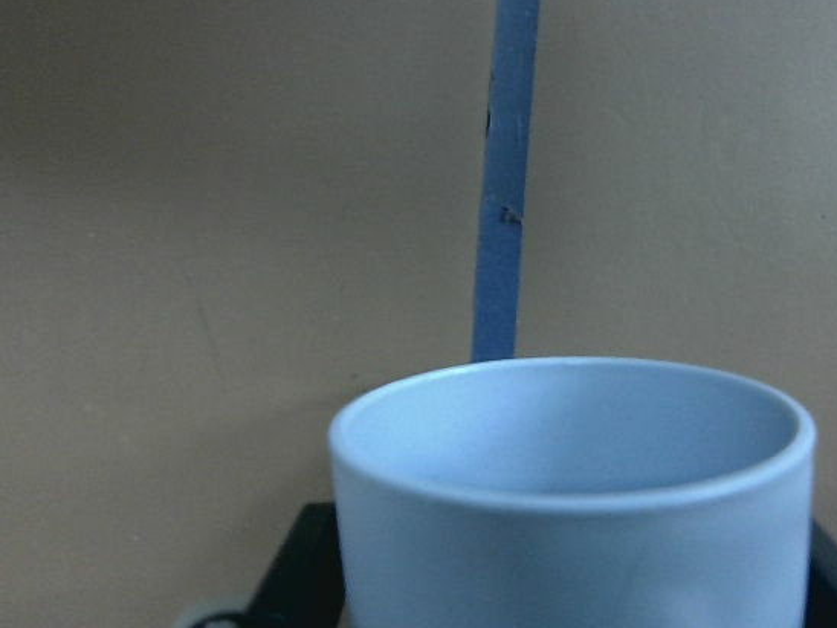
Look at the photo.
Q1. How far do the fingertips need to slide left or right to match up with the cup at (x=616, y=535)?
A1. right: 0.006 metres

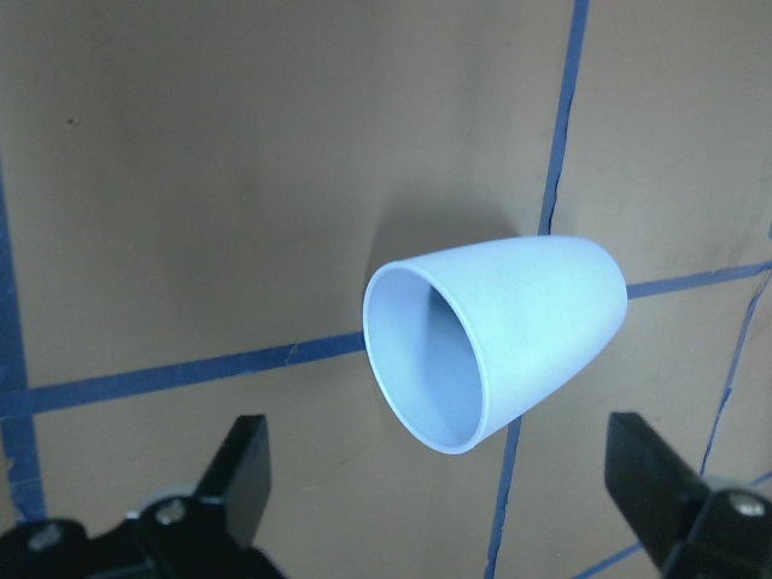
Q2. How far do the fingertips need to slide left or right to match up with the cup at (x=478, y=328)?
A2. right: 0.017 metres

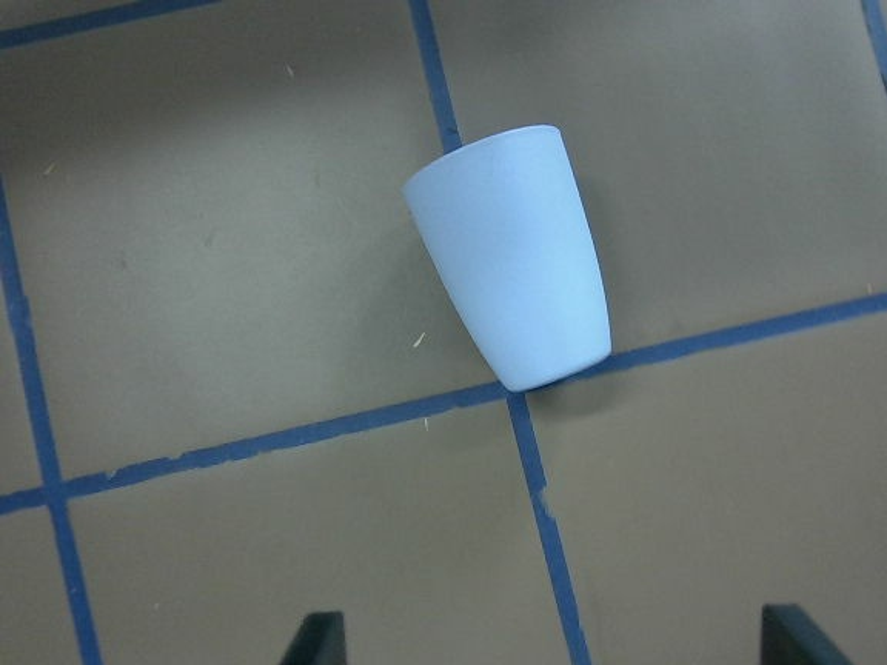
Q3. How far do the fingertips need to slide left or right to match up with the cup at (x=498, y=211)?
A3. left: 0.012 metres

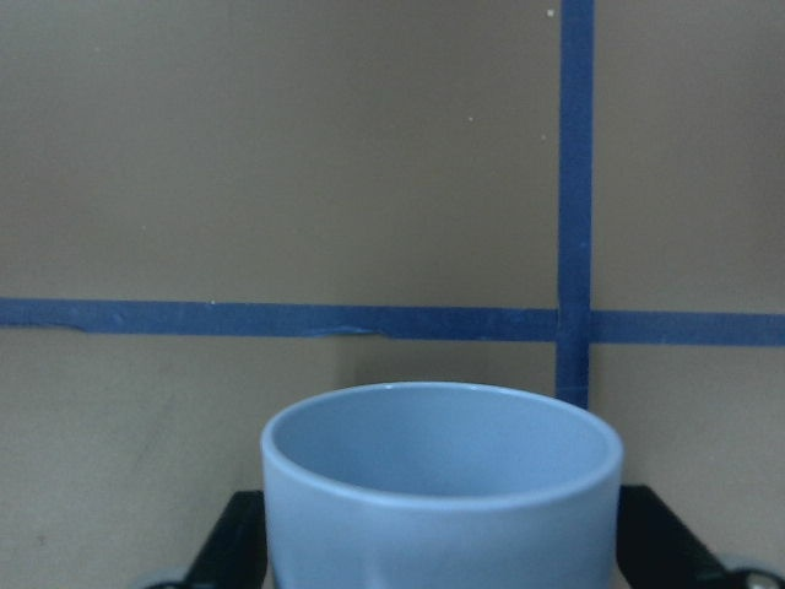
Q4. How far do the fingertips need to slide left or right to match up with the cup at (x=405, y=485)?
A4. left: 0.009 metres

